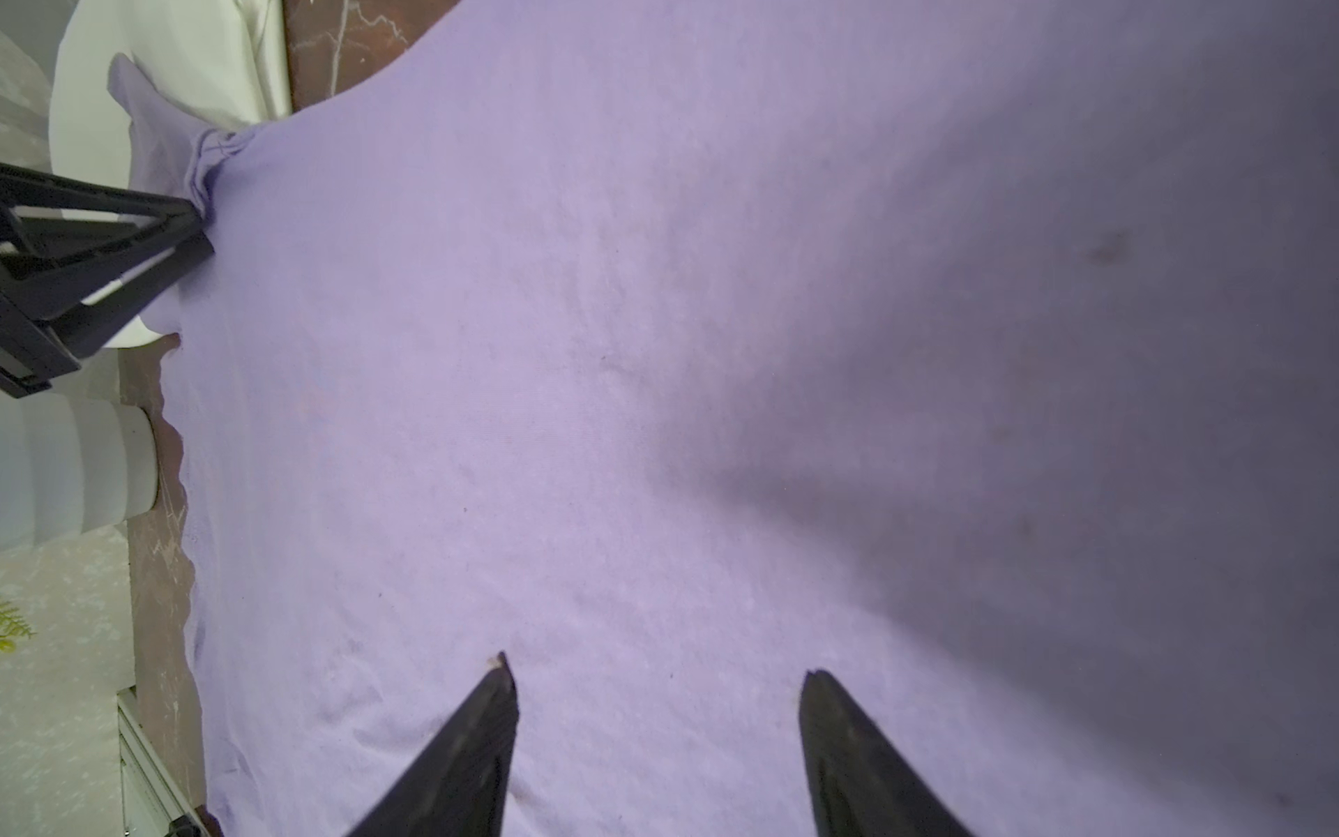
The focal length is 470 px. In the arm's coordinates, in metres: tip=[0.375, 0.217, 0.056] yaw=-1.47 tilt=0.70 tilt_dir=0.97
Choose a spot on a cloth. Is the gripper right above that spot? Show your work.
Cloth: pixel (783, 338)
Where the gripper would land: (732, 610)
Error right in the picture ~ 0.014 m
Error up in the picture ~ 0.069 m
Picture right, in the arm's axes = (cos(yaw), sin(yaw)) = (cos(-1.47), sin(-1.47)) = (0.101, -0.995)
Picture up, in the arm's axes = (-sin(yaw), cos(yaw)) = (0.995, 0.101)
Move = error right * picture right + error up * picture up = 0.014 * (0.101, -0.995) + 0.069 * (0.995, 0.101) = (0.070, -0.007) m
Target = tip + move = (0.375, 0.217) + (0.070, -0.007) = (0.445, 0.210) m
Length of the move = sqrt(0.070**2 + (-0.007)**2) = 0.070 m
Lined up (within 0.02 m)? 0.070 >= 0.02, so no
